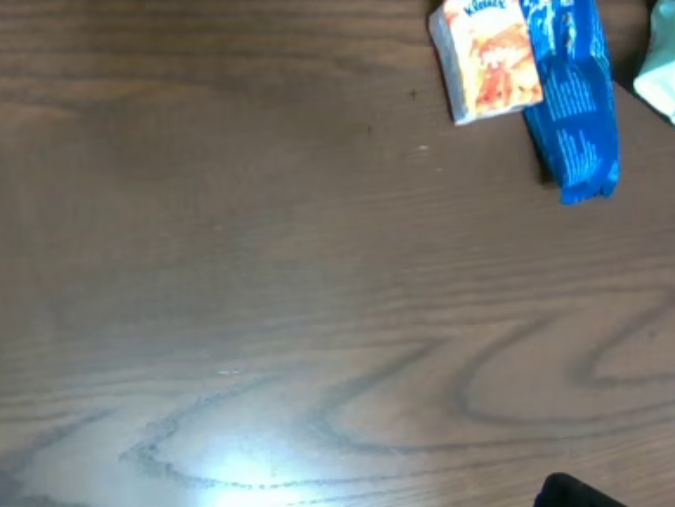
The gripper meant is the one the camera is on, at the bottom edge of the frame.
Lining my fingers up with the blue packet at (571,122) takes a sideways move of 20.3 centimetres to the right.
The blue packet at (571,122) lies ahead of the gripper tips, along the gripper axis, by 31.0 centimetres.
